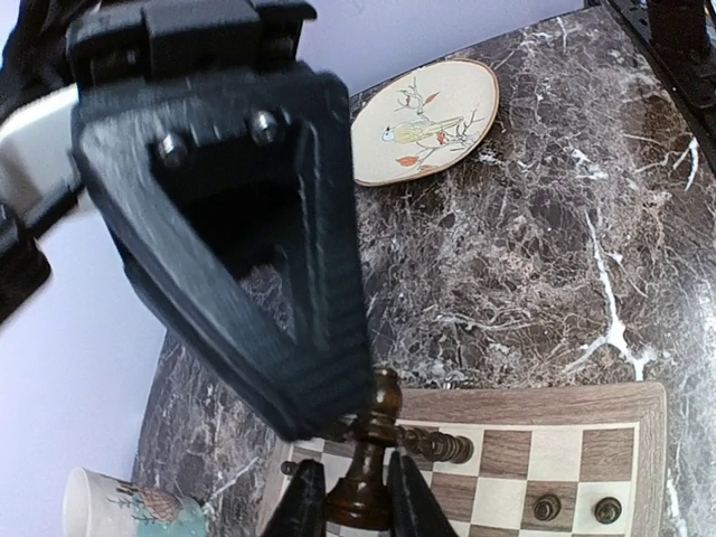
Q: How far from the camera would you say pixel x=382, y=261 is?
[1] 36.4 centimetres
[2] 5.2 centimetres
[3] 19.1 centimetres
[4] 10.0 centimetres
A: 1
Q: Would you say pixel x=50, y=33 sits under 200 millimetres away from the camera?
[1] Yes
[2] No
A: 1
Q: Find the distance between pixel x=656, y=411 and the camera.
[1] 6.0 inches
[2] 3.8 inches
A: 1
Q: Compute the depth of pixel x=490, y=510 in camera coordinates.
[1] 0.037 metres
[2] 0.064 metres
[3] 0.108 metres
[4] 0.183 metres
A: 4
